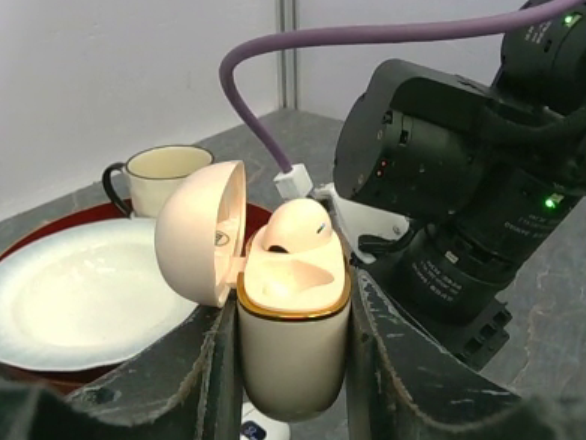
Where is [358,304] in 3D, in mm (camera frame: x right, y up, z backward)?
(14, -18, -122)

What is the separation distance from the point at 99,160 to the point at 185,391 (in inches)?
30.49

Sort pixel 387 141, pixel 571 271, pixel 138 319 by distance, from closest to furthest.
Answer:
pixel 387 141 < pixel 138 319 < pixel 571 271

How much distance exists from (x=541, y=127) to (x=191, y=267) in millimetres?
211

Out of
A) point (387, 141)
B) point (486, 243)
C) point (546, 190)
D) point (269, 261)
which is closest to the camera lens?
point (269, 261)

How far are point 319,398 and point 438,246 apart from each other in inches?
8.55

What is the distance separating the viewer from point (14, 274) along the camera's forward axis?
513mm

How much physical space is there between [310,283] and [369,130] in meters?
0.165

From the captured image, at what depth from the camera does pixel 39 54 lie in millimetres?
698

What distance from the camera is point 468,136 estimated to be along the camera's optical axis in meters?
0.270

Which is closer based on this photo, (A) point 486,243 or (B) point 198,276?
(B) point 198,276

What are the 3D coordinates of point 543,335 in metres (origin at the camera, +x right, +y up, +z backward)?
(0.210, -0.097, -0.487)

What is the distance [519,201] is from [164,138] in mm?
680

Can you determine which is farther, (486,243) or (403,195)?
(486,243)

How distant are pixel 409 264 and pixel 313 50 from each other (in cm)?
73.9

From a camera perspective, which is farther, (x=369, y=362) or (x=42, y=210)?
(x=42, y=210)

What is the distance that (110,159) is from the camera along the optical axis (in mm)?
818

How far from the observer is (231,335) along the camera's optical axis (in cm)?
10.7

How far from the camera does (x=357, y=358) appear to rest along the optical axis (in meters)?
0.107

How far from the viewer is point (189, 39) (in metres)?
0.864

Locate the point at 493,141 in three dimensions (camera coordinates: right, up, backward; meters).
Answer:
(0.093, 0.036, -0.269)

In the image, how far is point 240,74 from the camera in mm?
969

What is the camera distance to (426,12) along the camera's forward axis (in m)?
0.838
